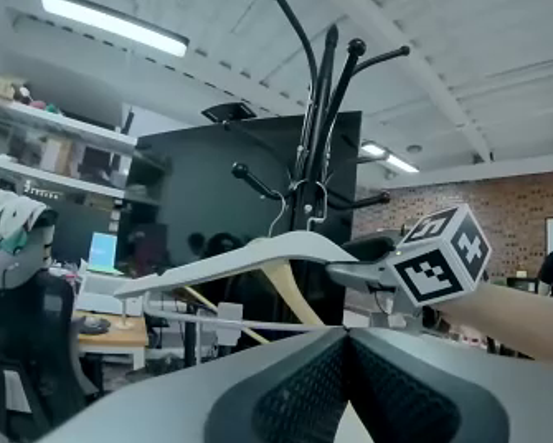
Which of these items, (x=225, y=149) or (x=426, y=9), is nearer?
(x=225, y=149)

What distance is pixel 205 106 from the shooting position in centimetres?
285.6

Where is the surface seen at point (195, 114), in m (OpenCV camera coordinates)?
(-0.988, -1.211, 2.836)

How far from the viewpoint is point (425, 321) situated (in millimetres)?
263

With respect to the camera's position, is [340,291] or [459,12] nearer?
[340,291]

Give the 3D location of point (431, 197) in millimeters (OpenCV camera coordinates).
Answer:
(2593, -380, 3643)

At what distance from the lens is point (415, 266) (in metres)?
0.20

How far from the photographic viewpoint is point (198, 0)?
5.199ft

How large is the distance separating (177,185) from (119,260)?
547 mm

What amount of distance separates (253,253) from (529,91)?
2994 millimetres

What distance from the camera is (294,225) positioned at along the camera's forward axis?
1.300 feet

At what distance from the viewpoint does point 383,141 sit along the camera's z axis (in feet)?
10.81

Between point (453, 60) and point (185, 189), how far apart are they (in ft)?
7.49

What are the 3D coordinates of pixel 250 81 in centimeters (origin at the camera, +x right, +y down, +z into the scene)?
(-35.3, -152.4, 258.5)

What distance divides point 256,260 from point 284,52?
2.33 meters

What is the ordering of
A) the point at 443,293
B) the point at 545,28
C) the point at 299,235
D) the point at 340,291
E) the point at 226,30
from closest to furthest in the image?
1. the point at 443,293
2. the point at 299,235
3. the point at 340,291
4. the point at 545,28
5. the point at 226,30

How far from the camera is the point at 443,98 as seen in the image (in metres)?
1.80

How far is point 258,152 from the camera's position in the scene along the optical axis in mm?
849

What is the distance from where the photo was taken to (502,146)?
8.481ft

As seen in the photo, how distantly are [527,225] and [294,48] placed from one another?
12.205 feet

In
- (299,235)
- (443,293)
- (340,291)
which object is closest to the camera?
(443,293)

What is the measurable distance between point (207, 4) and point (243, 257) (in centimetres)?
222.5

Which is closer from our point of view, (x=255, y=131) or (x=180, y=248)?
(x=255, y=131)
